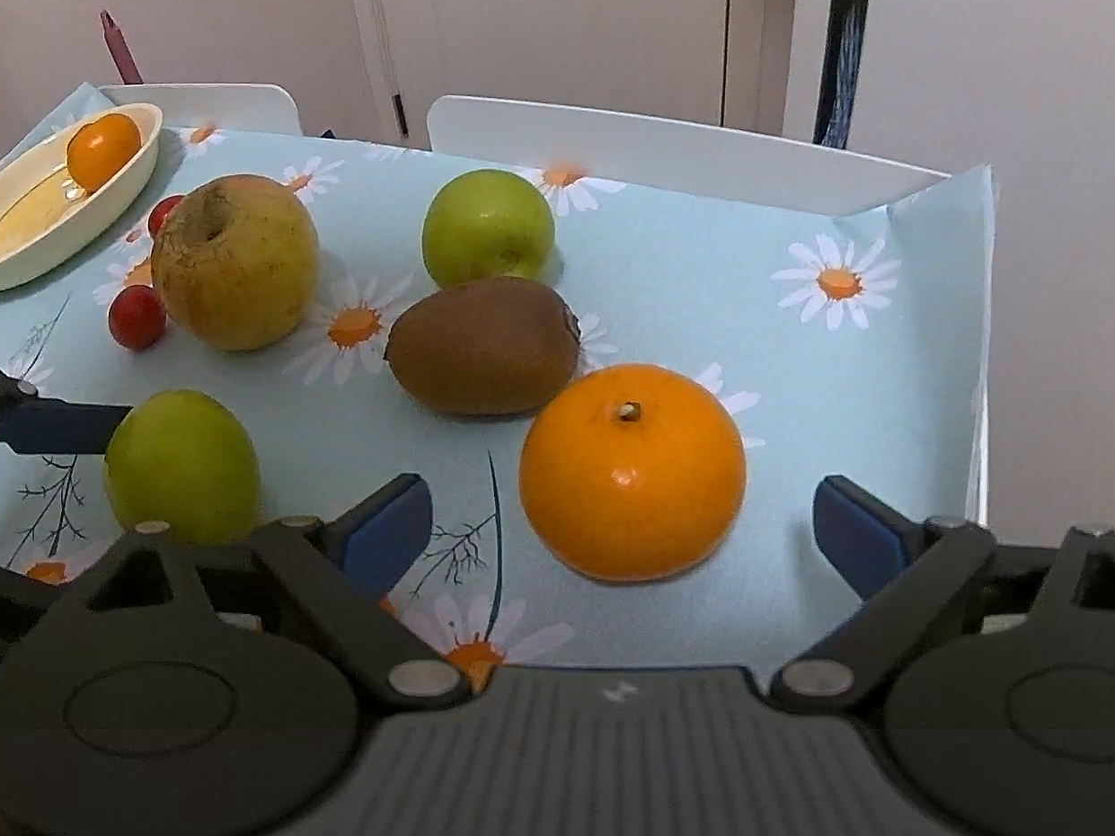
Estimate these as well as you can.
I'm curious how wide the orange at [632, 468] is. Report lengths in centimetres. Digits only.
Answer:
6
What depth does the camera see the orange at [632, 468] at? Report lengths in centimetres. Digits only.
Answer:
16
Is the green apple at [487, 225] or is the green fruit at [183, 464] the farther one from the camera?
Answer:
green apple
